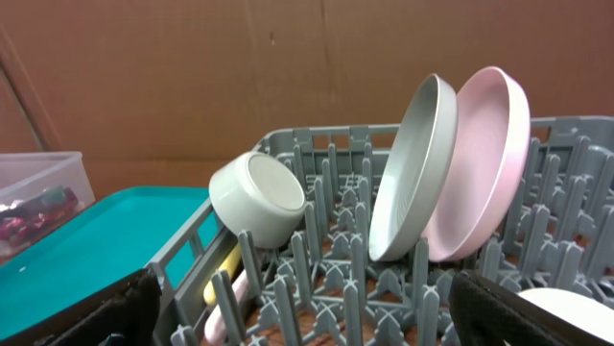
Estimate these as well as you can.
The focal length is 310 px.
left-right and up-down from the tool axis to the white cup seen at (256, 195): left: 5 centimeters, down: 8 centimeters
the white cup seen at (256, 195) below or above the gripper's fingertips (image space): above
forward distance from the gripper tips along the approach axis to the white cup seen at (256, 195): 21 centimeters
